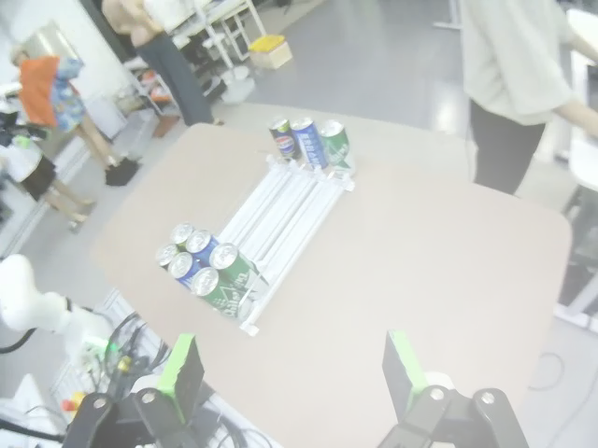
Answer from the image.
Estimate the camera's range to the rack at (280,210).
76 cm
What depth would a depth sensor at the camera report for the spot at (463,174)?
171 cm
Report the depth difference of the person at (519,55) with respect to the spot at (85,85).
-271 cm
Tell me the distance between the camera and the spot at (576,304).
101 cm
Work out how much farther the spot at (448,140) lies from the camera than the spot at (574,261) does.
69 cm
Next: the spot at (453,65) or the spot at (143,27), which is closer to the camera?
The spot at (143,27)
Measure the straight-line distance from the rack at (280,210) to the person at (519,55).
62 cm
